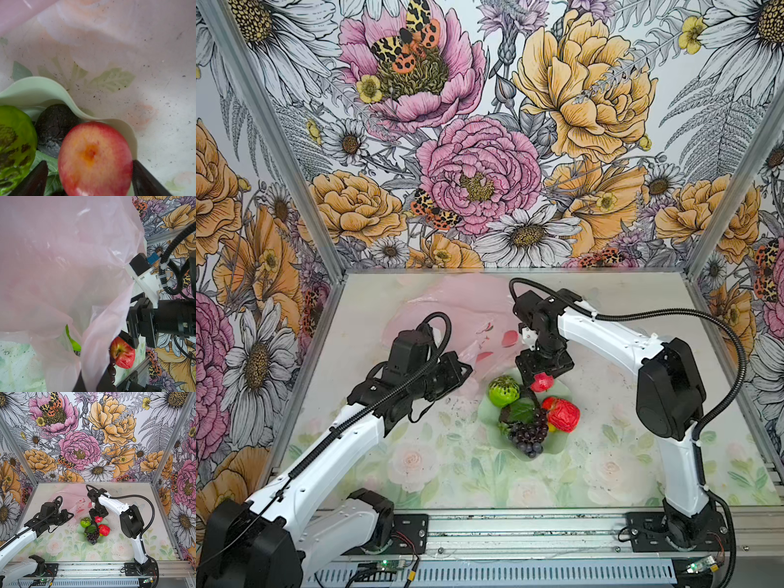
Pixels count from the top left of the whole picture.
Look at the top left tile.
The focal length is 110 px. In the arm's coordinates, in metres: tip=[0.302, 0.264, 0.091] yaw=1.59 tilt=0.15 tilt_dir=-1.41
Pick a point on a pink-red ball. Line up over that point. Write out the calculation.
Pink-red ball: pixel (95, 157)
Going straight down, the gripper lands at: (95, 114)
Offset right in the picture ~ 0.006 m
Offset up in the picture ~ 0.025 m (measured parallel to the ground, though from here the point appears below the landing spot)
Picture right, in the arm's axes = (cos(yaw), sin(yaw)) = (cos(1.59), sin(1.59)) = (-0.019, 1.000)
Picture up, in the arm's axes = (-sin(yaw), cos(yaw)) = (-1.000, -0.019)
Move = offset right * picture right + offset up * picture up = 0.006 * (-0.019, 1.000) + 0.025 * (-1.000, -0.019) = (-0.025, 0.006) m
Goal = tip + move = (0.302, 0.264) + (-0.025, 0.006) = (0.277, 0.270) m
Distance to move = sqrt((-0.025)**2 + 0.006**2) = 0.026 m
Already lined up (within 0.02 m)? 0.026 >= 0.02, so no
